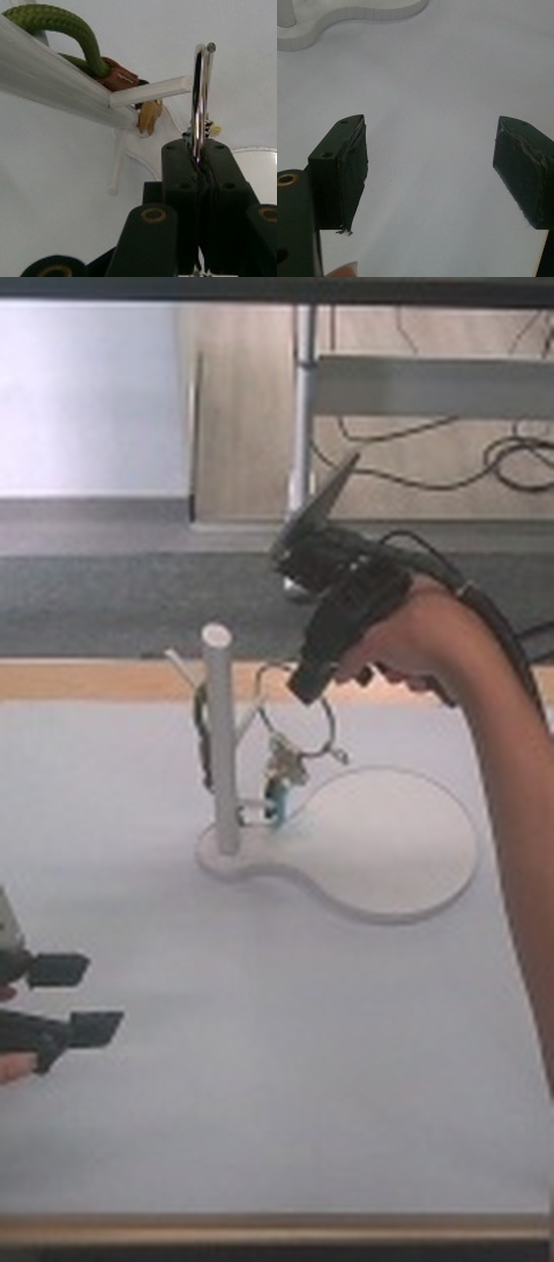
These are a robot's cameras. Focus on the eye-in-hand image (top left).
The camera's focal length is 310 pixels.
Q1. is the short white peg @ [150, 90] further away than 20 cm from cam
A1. No

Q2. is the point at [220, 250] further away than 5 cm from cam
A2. Yes

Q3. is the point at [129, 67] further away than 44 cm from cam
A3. No

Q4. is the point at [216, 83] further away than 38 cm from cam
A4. No

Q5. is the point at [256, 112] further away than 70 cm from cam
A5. No

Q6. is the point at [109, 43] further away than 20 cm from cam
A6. Yes

